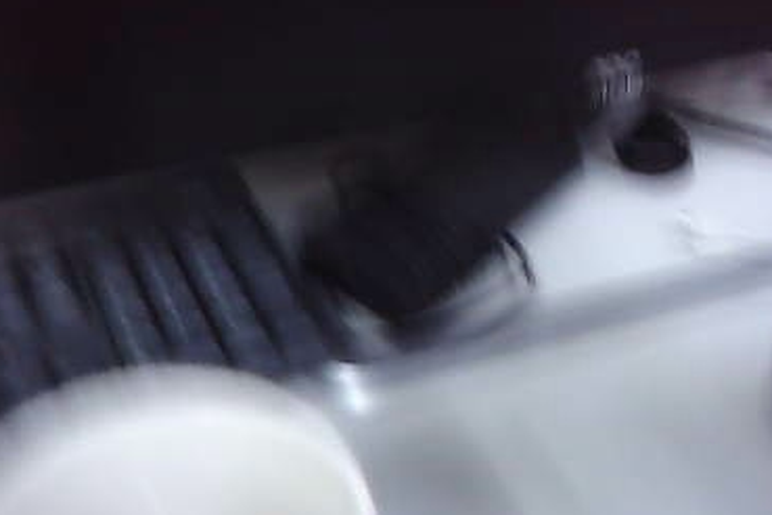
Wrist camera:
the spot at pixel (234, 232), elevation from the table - 3.0 centimetres
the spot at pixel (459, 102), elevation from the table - 9.6 centimetres
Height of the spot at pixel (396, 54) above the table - 12.0 centimetres
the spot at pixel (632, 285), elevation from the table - 0.0 centimetres
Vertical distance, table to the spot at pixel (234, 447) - 11.3 centimetres
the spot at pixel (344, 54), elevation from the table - 12.3 centimetres
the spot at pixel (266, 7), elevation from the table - 14.4 centimetres
